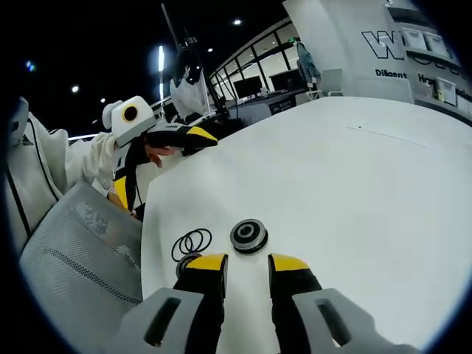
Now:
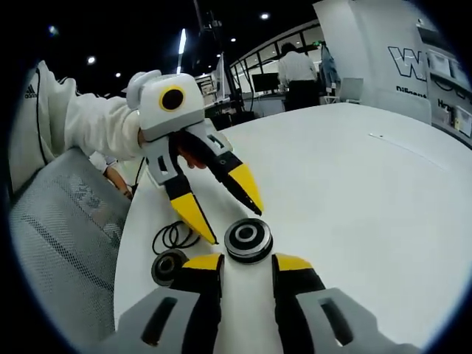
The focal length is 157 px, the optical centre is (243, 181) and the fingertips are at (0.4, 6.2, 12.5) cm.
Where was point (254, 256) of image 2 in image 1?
[254, 247]
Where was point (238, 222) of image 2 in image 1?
[239, 223]
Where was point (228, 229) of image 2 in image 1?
[232, 230]
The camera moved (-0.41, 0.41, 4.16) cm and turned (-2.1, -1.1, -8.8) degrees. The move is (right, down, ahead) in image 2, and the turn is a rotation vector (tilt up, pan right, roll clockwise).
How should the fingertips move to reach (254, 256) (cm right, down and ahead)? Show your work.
Match in image 1: (254, 247)
Lens distortion: too large to triangulate
Estimated depth ≈ 11.5 cm
Right of the camera ≈ 0.9 cm
Down from the camera ≈ 6.0 cm
From the fingertips = (right, down, depth) - fingertips = (0.9, 6.0, 11.5) - (0.4, 6.2, 12.5) = (0.5, -0.2, -1.0) cm
Between the fingers? yes
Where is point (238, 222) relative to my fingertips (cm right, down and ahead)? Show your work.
Match in image 1: (239, 223)
Lens distortion: small
Without the rotation = (239, 223) rotated by (2.1, 1.1, 8.8) degrees = (236, 216)
Parallax in y = 216 - 222 = -6 px, too small to triangulate
Estimated depth ≈ 14.2 cm
Right of the camera = (x - centre x) * depth / focal length = (238 - 243) * 14.2 / 157 = -0.5 cm
Down from the camera = (y - centre y) * depth / focal length = (222 - 181) * 14.2 / 157 = 3.7 cm
From the fingertips = (right, down, depth) - fingertips = (-0.5, 3.7, 14.2) - (0.4, 6.2, 12.5) = (-0.9, -2.5, 1.7) cm
Between the fingers? no
